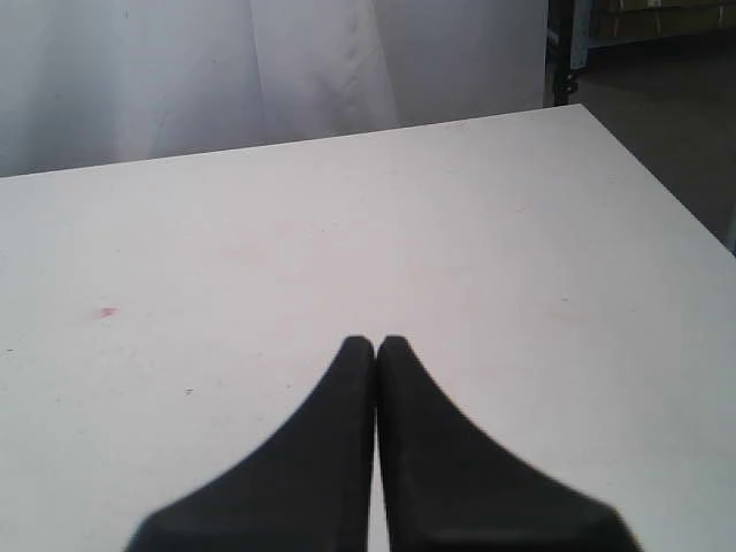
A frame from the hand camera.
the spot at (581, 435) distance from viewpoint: 30.3 centimetres
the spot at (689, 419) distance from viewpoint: 30.4 centimetres
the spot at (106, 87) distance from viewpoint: 76.2 centimetres
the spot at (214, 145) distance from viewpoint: 80.5 centimetres
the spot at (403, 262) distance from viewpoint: 45.0 centimetres
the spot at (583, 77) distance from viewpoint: 245.2 centimetres
